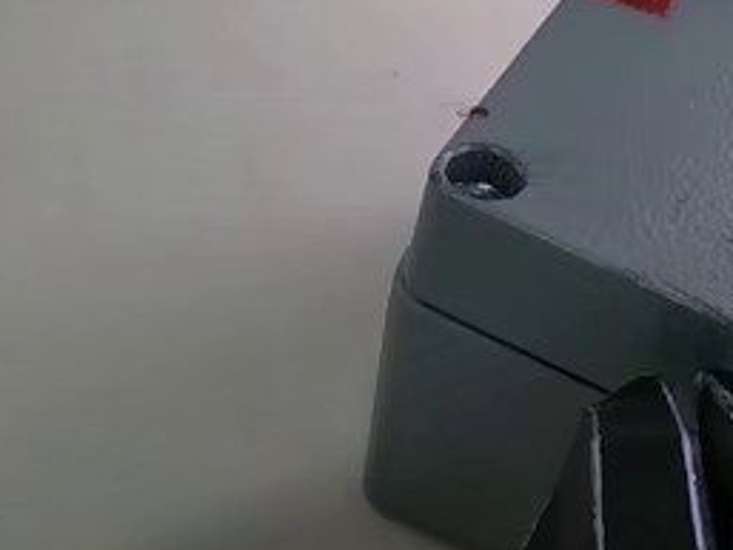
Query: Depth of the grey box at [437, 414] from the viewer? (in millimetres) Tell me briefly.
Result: Roughly 117 millimeters from the viewpoint.
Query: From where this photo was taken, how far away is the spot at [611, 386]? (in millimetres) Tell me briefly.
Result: Somewhere near 105 millimeters.
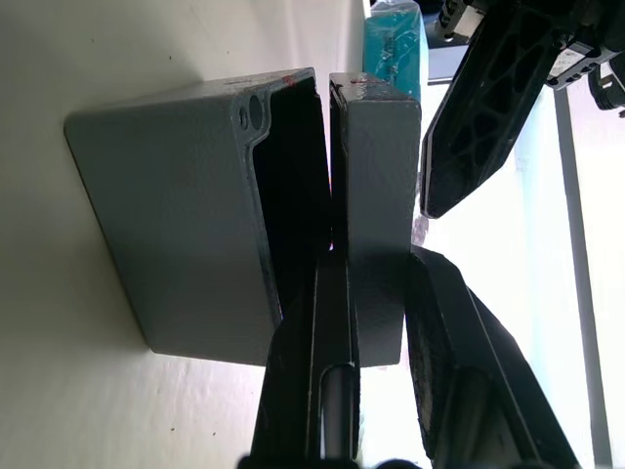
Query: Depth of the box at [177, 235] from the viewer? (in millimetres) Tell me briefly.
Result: Roughly 90 millimeters from the viewpoint.
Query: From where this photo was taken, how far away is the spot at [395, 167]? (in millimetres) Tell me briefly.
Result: Somewhere near 80 millimeters.
